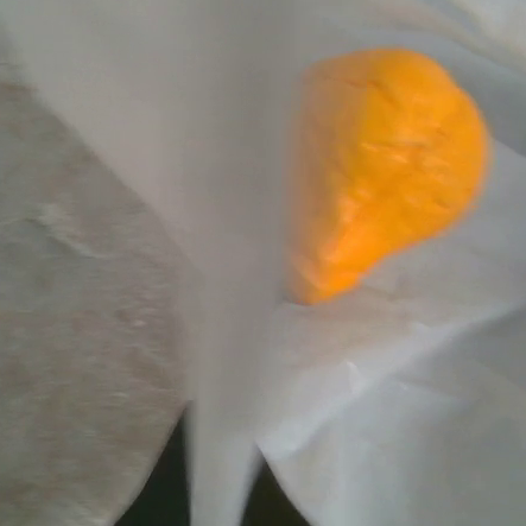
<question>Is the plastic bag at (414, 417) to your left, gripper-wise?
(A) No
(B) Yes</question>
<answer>A</answer>
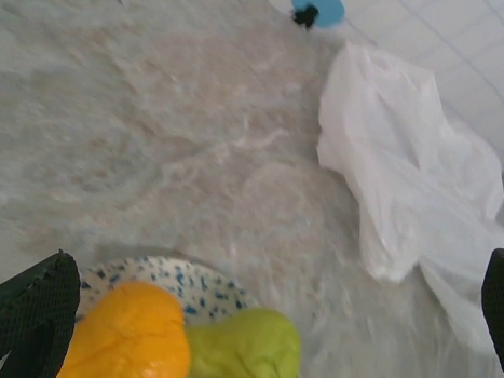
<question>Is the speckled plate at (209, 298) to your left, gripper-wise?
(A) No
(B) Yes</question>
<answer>B</answer>
